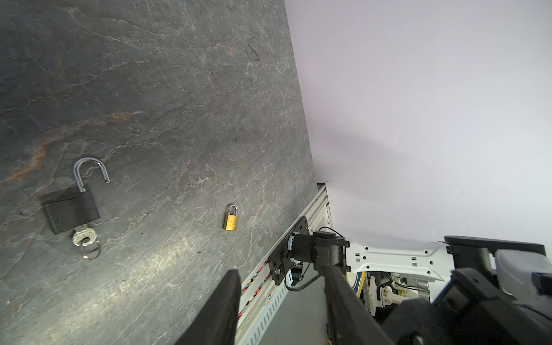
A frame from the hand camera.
The distance between the camera and the brass-yellow padlock near <231, 226> comes out to 33.8 centimeters.
The key near <85, 234> appears at a camera distance of 19.1 centimeters.
The arm's lateral step to align the jaws with the key near <85, 234> is 19.0 centimeters to the left.
Measured sideways from the fingers, the position of the brass-yellow padlock near <231, 226> is 8.1 centimeters to the left.
